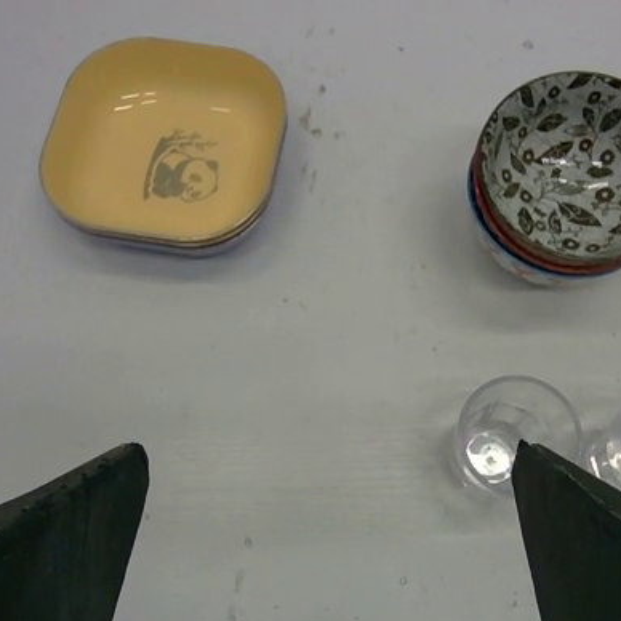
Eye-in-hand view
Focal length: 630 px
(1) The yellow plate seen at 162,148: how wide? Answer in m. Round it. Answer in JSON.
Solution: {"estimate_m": 0.14}
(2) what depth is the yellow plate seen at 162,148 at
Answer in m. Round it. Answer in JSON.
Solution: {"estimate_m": 0.42}
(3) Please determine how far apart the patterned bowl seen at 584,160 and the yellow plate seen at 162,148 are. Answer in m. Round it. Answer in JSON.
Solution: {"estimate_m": 0.28}
